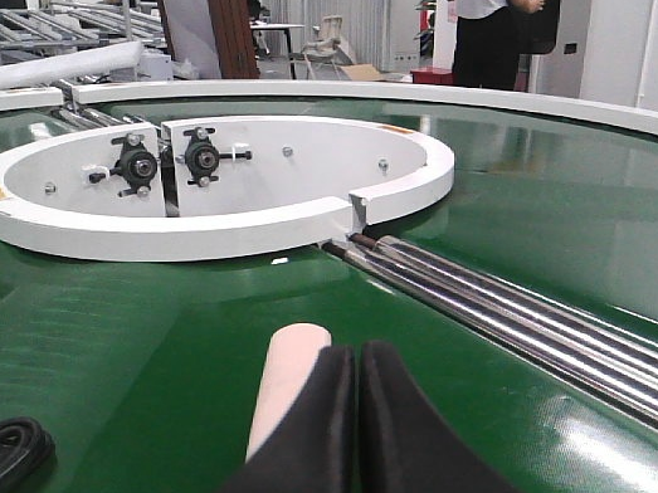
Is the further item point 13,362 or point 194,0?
point 194,0

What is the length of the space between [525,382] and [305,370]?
175mm

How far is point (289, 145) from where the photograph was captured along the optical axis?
44.80 inches

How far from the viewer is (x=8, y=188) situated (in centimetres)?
77.4

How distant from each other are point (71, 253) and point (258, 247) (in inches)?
7.18

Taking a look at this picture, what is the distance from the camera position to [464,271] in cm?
60.6

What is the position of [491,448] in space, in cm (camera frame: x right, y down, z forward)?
(9.6, 11.9, 36.8)

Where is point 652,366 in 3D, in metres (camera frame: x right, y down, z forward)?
(0.235, 0.087, 0.449)

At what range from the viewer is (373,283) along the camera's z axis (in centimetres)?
58.0

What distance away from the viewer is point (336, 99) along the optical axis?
1.625 meters

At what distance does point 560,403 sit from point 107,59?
1779 millimetres

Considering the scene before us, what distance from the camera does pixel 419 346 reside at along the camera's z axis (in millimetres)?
476

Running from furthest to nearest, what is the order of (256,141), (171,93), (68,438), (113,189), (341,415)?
1. (171,93)
2. (256,141)
3. (113,189)
4. (68,438)
5. (341,415)

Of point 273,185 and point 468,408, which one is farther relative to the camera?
point 273,185

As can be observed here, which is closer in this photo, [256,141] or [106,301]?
[106,301]

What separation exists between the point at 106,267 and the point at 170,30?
1.877m

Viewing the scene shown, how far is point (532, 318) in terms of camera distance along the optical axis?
0.516 m

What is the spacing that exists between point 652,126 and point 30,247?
3.531ft

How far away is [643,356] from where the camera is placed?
1.515 ft

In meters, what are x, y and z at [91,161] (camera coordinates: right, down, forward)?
(-0.370, -0.133, 0.991)

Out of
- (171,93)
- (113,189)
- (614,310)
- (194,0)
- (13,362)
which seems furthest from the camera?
(194,0)

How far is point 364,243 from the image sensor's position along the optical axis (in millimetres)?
674

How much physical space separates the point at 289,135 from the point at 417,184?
0.452 metres
